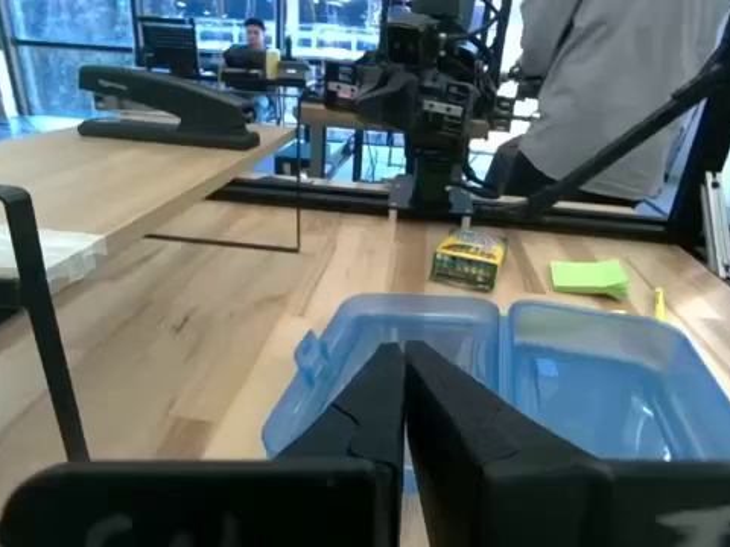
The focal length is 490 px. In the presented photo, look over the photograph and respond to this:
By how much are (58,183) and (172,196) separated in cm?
7.6

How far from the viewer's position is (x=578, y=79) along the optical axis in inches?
35.21

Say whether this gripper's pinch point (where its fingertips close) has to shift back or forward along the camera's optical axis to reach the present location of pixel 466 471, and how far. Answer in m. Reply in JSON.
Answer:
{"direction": "back", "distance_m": 0.046}

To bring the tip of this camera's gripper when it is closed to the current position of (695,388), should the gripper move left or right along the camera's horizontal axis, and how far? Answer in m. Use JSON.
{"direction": "right", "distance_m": 0.236}

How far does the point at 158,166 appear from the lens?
35.0 cm

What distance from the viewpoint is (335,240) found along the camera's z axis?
64.4cm

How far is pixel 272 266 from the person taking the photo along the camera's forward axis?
0.56 m

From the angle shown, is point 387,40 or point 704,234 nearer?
point 387,40

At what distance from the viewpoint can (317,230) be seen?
67.4 centimetres

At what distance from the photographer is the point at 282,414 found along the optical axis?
32.6 cm

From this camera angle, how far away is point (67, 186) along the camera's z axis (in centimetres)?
29.3

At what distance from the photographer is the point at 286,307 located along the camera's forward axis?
0.48m

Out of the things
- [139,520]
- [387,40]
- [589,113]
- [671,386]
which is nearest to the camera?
[139,520]

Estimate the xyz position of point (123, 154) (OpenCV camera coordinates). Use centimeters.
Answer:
(-18.5, -9.1, 37.3)

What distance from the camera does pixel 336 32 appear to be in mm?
3628

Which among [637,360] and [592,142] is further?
[592,142]

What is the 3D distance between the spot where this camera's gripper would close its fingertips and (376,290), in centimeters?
41.3

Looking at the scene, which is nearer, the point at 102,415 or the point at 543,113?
the point at 102,415

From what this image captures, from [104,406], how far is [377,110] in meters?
0.38

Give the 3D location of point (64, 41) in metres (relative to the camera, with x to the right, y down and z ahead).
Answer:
(-2.406, -1.856, 3.876)

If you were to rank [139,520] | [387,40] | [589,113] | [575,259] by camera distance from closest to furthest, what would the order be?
[139,520]
[387,40]
[575,259]
[589,113]

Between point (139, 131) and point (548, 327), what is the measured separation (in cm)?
39.3

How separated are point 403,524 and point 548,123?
0.85 m

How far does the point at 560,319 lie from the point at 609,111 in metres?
0.62

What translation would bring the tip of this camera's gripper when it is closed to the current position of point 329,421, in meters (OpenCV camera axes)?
(-0.013, 0.001, -0.041)

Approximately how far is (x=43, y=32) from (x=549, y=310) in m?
4.81

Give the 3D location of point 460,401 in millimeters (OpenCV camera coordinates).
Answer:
(14, 20, 75)
